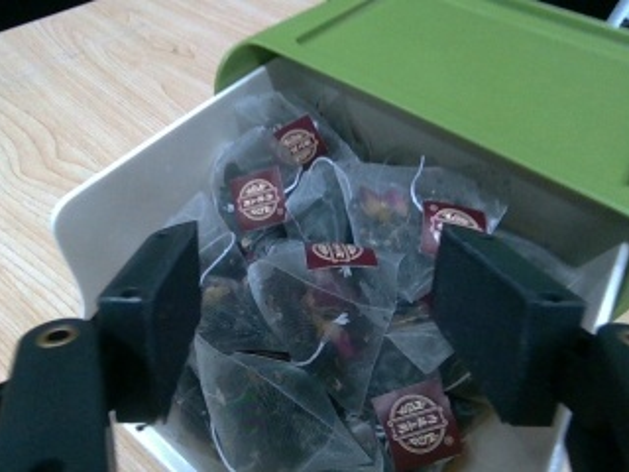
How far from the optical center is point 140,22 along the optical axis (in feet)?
1.35

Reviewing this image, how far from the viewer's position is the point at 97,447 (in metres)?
0.04

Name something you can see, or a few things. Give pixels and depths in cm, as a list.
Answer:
- box (103,209): 12.9 cm

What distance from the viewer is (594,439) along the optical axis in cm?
6.6

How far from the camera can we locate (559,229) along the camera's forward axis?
0.14 metres

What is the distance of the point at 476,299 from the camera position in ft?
0.28

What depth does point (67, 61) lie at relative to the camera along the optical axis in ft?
1.16

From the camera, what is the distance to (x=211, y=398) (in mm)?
121

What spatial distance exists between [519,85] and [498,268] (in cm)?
10.8

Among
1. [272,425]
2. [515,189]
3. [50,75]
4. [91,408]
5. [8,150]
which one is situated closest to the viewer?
[91,408]

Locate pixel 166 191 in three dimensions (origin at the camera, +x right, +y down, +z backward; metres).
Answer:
(-0.053, -0.016, -0.149)

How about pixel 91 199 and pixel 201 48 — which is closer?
pixel 91 199

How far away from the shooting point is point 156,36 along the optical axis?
39.7cm

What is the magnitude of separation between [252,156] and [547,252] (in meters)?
0.11

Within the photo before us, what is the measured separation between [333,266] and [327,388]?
35mm

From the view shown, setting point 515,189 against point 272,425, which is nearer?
point 272,425

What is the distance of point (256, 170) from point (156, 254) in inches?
3.24

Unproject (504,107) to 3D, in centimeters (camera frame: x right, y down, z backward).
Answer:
(6.3, -4.3, -14.9)
